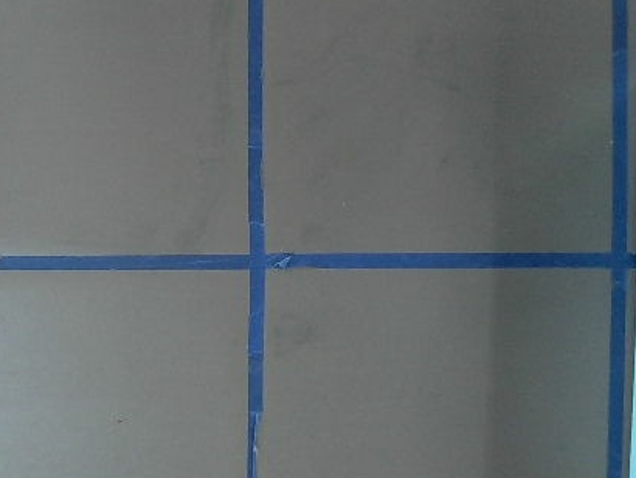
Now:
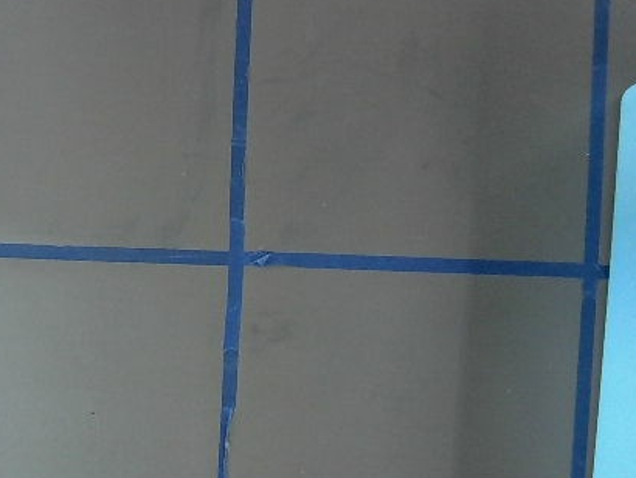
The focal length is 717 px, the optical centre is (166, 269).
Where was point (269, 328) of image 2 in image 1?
[293, 330]
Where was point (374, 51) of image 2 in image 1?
[389, 48]
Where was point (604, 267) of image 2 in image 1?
[632, 256]
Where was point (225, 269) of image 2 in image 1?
[247, 272]
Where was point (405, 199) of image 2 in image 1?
[426, 195]
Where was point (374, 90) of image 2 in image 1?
[390, 87]
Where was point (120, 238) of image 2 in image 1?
[140, 246]
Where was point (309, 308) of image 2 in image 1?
[333, 308]
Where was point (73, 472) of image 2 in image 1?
out of view
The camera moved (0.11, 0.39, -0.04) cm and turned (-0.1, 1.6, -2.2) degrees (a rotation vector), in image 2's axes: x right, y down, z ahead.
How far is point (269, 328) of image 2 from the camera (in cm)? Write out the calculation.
Same point in image 1: (293, 330)
Lens distortion: small
Corrected for the turn = (293, 330) rotated by (0.1, -1.6, 2.2) degrees = (270, 333)
Disparity in y = 333 − 328 = 5 px, too small to triangulate
Depth ≈ 48.9 cm
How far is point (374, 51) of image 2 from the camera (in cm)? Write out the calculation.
Same point in image 1: (389, 48)
Lens distortion: small
Corrected for the turn = (389, 48) rotated by (0.1, -1.6, 2.2) degrees = (376, 57)
Disparity in y = 57 − 51 = 6 px, too small to triangulate
Depth ≈ 48.1 cm
